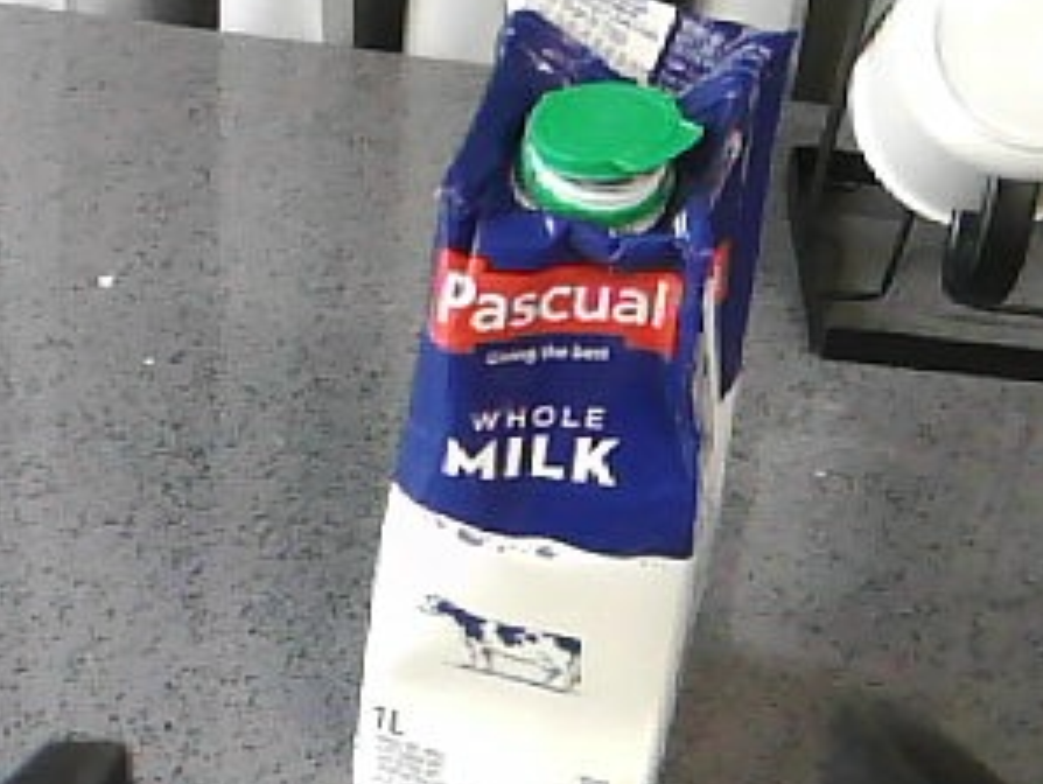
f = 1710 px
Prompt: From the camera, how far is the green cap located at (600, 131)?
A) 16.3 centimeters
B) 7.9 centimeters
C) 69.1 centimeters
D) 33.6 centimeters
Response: D)

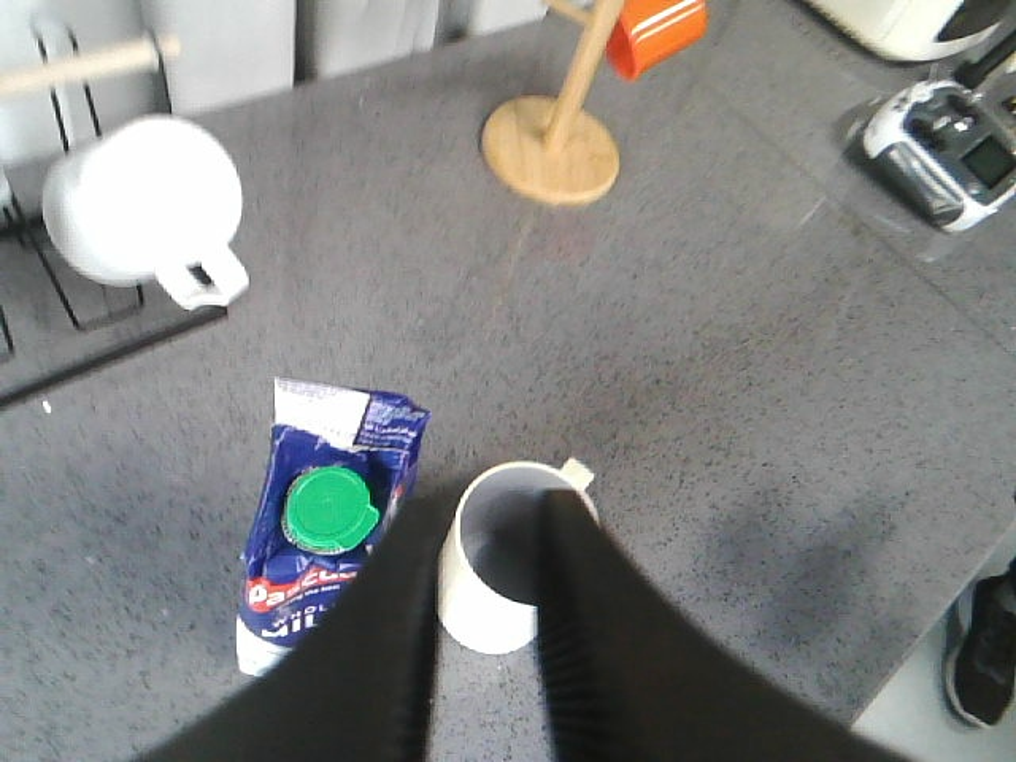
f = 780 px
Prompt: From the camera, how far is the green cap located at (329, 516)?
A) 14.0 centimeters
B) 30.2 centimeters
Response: B)

